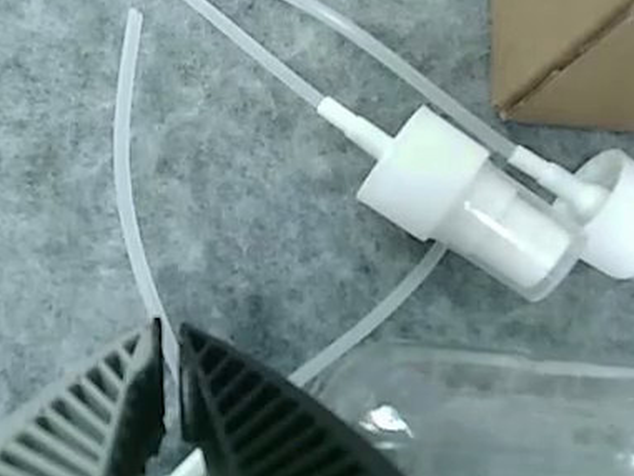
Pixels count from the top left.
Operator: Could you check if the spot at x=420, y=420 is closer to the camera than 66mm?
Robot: No.
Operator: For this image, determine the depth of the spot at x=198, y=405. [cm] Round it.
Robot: 12cm.
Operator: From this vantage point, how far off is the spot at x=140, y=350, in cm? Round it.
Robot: 13cm.
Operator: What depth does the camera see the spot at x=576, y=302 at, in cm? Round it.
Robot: 18cm.
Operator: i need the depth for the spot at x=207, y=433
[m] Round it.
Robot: 0.11m.
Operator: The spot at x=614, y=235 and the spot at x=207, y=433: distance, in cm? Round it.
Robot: 10cm.
